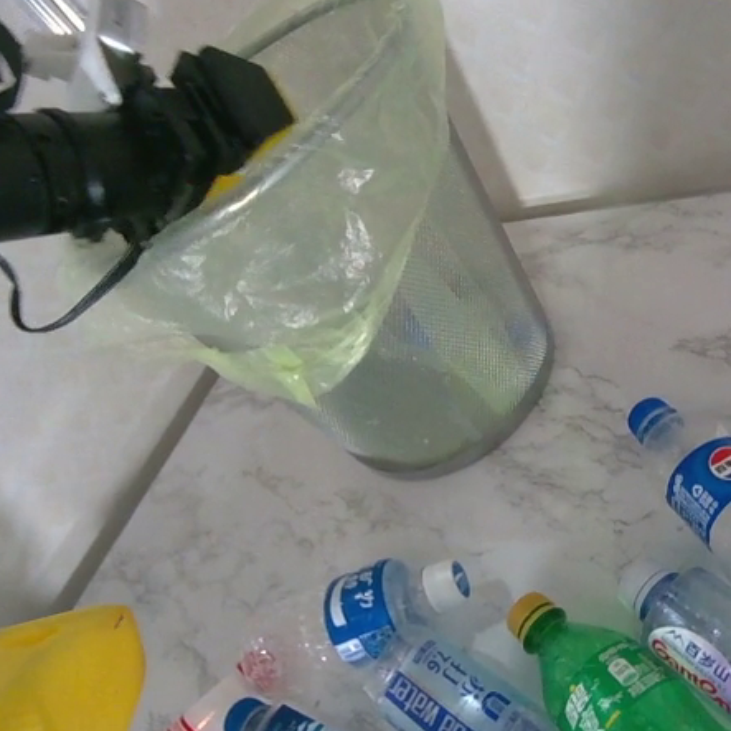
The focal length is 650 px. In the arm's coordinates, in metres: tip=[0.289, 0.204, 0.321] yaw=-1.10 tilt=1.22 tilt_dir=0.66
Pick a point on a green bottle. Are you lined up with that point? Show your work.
Green bottle: at (624, 708)
Spot straight below the gripper: below the picture
Error right in the picture ≈ -0.042 m
Error up in the picture ≈ 0.061 m
Picture right, in the arm's axes = (cos(yaw), sin(yaw)) = (cos(-1.10), sin(-1.10)) = (0.454, -0.891)
Picture up, in the arm's axes = (-sin(yaw), cos(yaw)) = (0.891, 0.454)
Move = error right * picture right + error up * picture up = -0.042 * (0.454, -0.891) + 0.061 * (0.891, 0.454) = (0.035, 0.065) m
New position = tip + move = (0.289, 0.204) + (0.035, 0.065) = (0.324, 0.269) m
Distance to move = sqrt(0.035^2 + 0.065^2) = 0.074 m
Lined up (within 0.02 m)? 0.074 >= 0.02, so no
